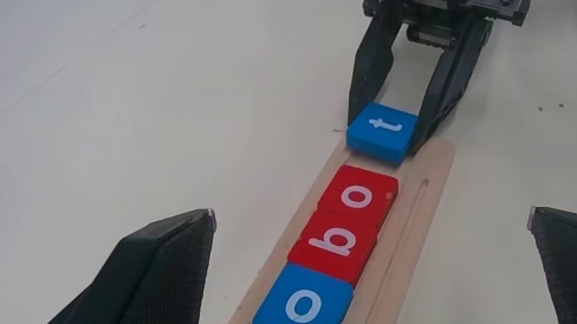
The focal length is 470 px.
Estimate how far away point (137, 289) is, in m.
0.067
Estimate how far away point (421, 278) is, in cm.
19.6
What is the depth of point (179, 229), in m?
0.085
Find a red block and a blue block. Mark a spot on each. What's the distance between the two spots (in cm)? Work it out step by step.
Red block: pixel (334, 245), depth ~ 20.0 cm
Blue block: pixel (305, 306), depth ~ 18.0 cm
Difference across the image ~ 2.4 cm
Depth difference = 20.0 - 18.0 = 2.0 cm
Straight-line distance = sqrt(difference across the image**2 + depth difference**2) = sqrt(2.4**2 + 2.0**2) = 3.1 cm
